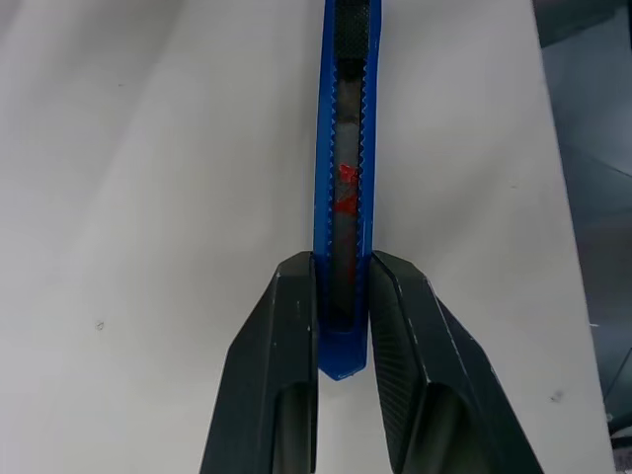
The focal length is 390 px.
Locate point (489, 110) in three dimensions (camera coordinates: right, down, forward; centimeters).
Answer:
(4.7, -3.5, 10.5)

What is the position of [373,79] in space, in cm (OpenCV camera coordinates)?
(1.5, -4.1, 10.0)

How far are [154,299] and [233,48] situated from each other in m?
0.079

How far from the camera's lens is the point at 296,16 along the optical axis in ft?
0.370

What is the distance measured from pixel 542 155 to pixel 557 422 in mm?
69

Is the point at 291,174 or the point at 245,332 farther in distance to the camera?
the point at 291,174

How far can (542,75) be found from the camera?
10.6 cm

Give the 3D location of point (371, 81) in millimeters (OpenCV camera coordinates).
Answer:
(14, -40, 99)

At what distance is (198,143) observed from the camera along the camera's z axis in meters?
0.116

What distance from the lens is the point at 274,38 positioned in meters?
0.114

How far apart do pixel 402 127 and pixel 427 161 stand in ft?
0.037

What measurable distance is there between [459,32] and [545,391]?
3.88 inches

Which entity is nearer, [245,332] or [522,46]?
[245,332]

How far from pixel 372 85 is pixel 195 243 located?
0.065m

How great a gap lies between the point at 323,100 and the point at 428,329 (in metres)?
0.062

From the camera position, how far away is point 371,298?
0.287 feet

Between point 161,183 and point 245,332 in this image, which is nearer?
point 245,332

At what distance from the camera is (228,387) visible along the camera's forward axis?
0.197 feet

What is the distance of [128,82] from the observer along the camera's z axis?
12.4 centimetres

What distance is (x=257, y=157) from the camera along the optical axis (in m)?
0.111

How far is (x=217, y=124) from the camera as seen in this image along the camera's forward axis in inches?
4.53
